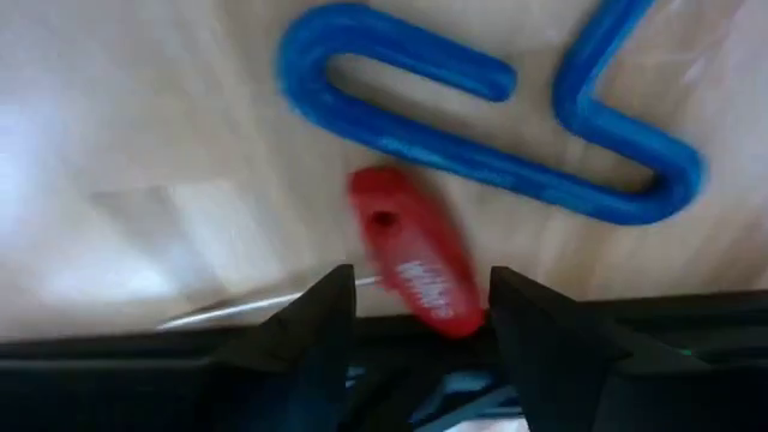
Which way, and how far, should the hand shift sideways to be centered on the red-handled hex key?
0.3 cm left
Quick check: fingertips to the red-handled hex key, along the approach axis, how far?
0.6 cm
What's the vertical misalignment between the gripper heading and the red-handled hex key, seen in the wrist cam?
0.5 cm up
